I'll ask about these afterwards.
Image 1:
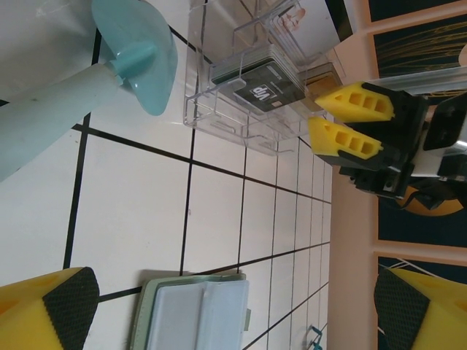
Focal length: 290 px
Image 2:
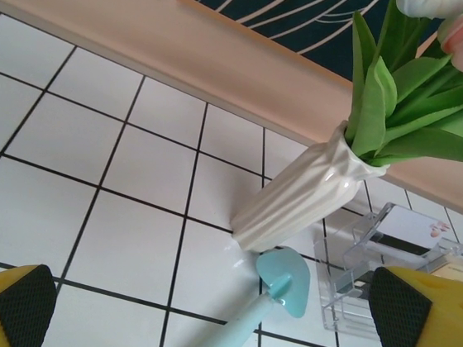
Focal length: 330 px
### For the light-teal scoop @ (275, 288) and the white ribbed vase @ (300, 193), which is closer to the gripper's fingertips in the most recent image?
white ribbed vase

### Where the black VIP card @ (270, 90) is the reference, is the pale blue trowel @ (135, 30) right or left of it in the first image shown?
left

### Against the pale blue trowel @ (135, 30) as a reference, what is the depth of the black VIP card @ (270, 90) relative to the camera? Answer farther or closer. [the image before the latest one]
farther

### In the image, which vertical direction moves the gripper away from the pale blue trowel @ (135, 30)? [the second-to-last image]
down

